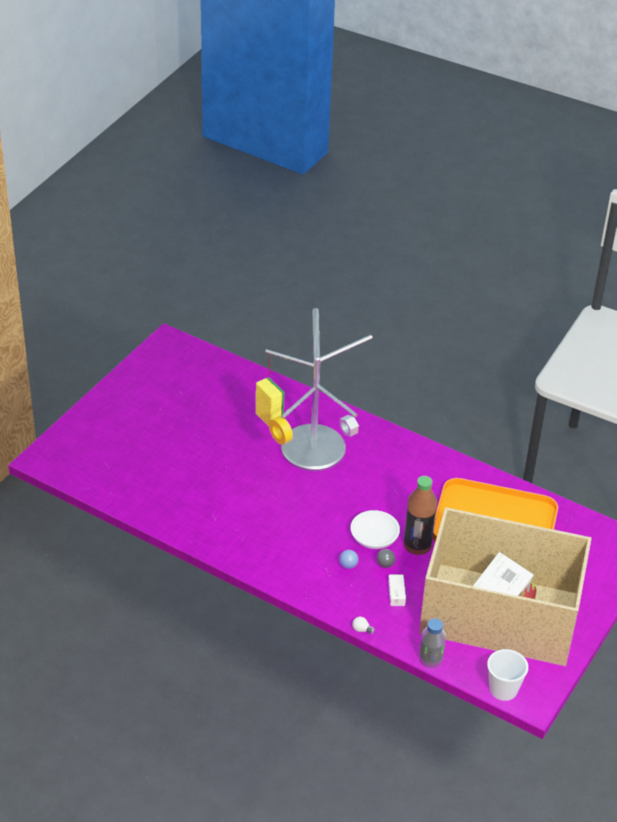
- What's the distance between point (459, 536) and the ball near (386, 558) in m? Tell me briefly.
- 0.16 m
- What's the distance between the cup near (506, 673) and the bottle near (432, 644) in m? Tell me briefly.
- 0.16 m
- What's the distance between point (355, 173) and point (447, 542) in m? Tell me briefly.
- 2.72 m
